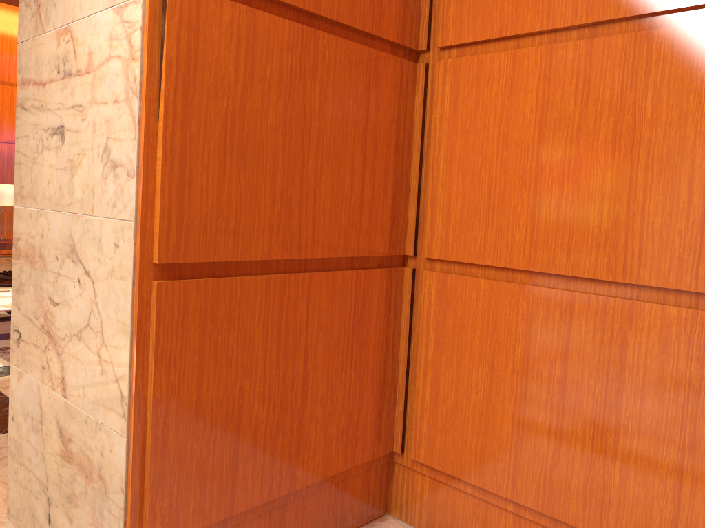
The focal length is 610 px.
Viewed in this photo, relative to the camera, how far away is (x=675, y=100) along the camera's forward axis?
1.74 metres

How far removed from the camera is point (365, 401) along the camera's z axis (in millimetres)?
2319

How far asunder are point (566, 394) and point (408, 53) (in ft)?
4.51

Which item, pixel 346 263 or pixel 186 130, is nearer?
pixel 186 130

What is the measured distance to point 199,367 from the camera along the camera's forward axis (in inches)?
69.5

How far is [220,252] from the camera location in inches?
70.3

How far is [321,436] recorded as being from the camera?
216cm

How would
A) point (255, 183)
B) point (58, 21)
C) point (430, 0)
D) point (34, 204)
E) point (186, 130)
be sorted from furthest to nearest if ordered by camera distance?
point (430, 0) → point (34, 204) → point (58, 21) → point (255, 183) → point (186, 130)

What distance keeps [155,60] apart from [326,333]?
1049mm

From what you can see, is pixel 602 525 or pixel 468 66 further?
pixel 468 66

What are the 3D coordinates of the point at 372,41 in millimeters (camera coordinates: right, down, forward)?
(71, -721, 2217)

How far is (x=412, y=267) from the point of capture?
242 cm

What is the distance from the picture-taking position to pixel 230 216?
180 centimetres

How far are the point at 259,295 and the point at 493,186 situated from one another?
90 cm

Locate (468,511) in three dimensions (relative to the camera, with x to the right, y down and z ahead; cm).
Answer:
(43, 101, 226)

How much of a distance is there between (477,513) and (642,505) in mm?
623

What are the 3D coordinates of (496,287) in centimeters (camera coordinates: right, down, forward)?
(50, 17, 214)

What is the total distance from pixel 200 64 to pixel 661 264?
1.43 meters

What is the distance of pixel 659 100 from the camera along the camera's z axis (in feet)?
5.81

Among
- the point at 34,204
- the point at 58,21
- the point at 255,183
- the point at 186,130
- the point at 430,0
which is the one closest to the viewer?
the point at 186,130

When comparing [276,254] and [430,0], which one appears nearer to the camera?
[276,254]

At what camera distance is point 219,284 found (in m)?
1.79

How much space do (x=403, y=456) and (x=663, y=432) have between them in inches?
40.6
